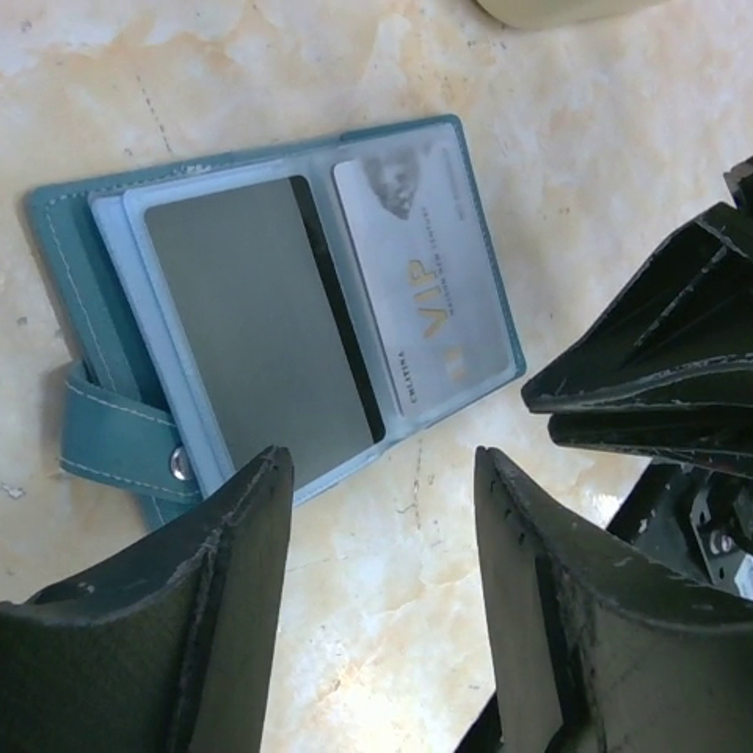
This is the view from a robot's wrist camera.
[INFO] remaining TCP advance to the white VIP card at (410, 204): 10.6 centimetres
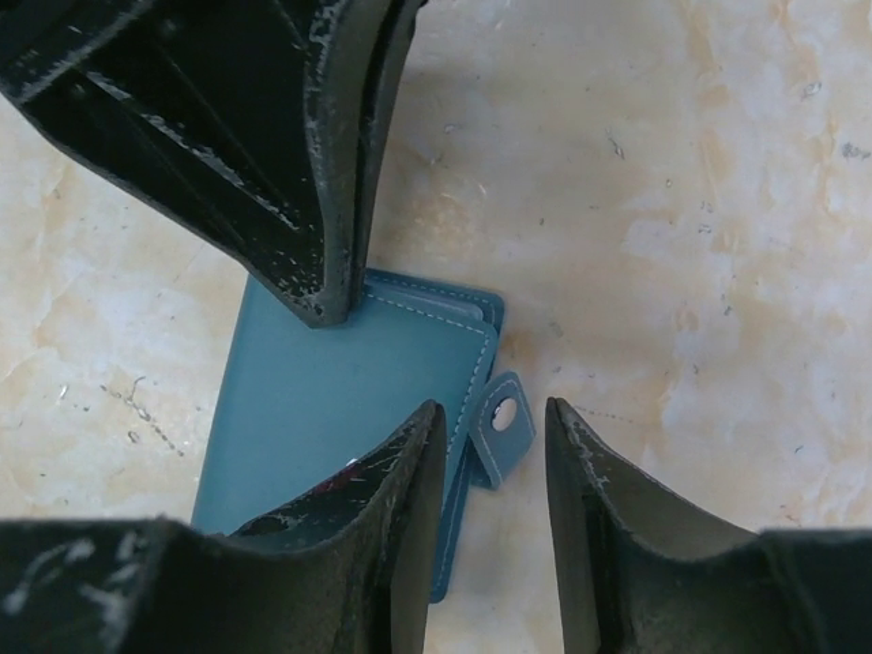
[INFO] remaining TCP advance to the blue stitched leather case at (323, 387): 1.6 centimetres
